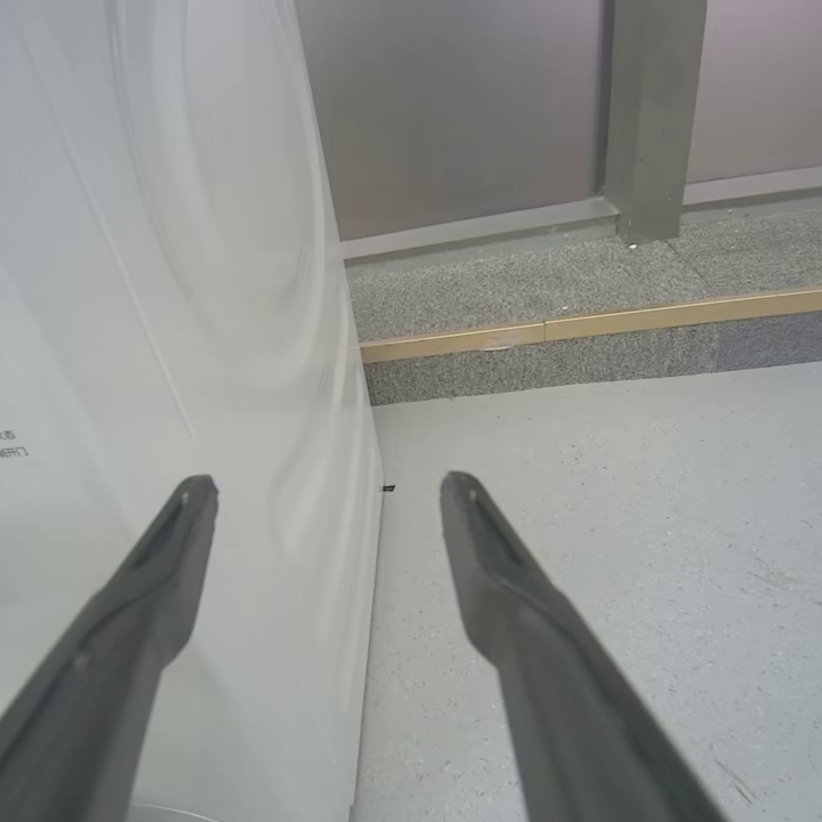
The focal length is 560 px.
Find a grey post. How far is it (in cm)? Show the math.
Pixel: (649, 167)
Edges: (608, 119), (691, 122)
Span in the image = √((691 - 608)² + (122 - 119)²) = 83 px
Real span ≈ 12.5 cm
Distance = focal length × real span / span in the image = 560 × 12.5 / 83 = 84.3 cm
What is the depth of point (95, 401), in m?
0.176
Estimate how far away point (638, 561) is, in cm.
60.1
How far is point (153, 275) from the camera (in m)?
0.214
